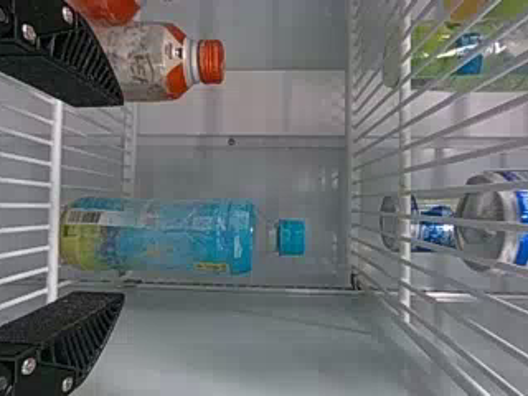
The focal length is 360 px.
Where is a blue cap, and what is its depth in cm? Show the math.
Pixel: (291, 226)
Edges: (291, 220), (291, 254)
Apparent size = 254 - 220 = 34 px
True size ≈ 2.9 cm
Distance from the camera = focal length × true size / apparent size = 360 × 2.9 / 34 = 30.7 cm
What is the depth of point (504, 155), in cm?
45.5
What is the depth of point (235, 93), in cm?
45.7
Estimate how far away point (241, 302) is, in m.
0.376
